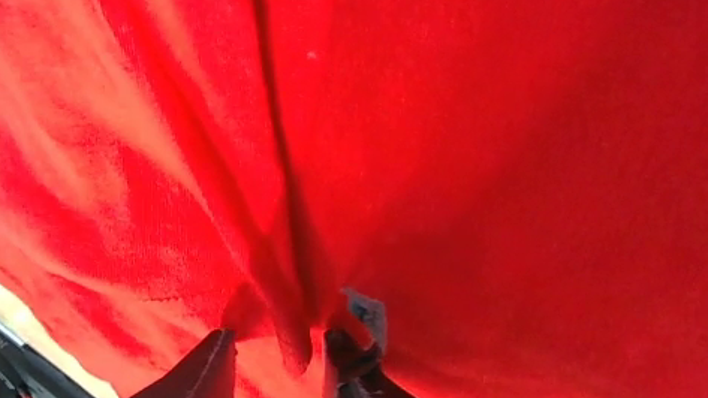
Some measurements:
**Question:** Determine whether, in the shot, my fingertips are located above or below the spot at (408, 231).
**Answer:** below

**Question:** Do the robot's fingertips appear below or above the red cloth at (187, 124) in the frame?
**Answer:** below

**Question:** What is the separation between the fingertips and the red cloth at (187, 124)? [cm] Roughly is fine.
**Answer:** 6 cm

